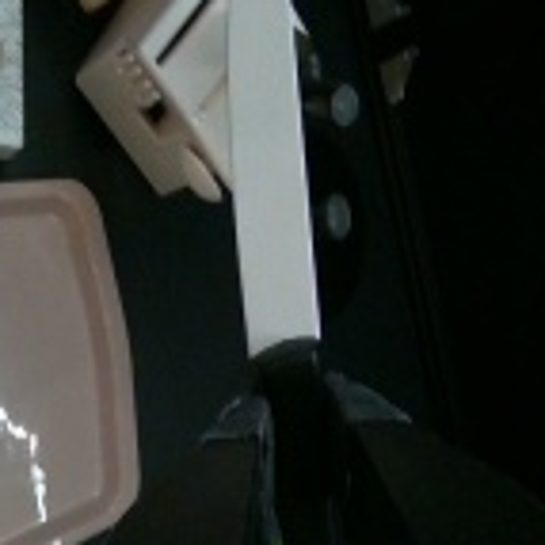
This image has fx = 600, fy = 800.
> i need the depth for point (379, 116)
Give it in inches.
Approximately 22.7 inches.
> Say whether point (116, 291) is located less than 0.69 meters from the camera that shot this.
yep
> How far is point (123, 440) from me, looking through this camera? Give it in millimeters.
Approximately 344 millimeters.
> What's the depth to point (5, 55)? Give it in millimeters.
Approximately 324 millimeters.
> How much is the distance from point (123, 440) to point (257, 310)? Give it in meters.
~0.246 meters
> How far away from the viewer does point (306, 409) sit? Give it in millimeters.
Looks like 123 millimeters.
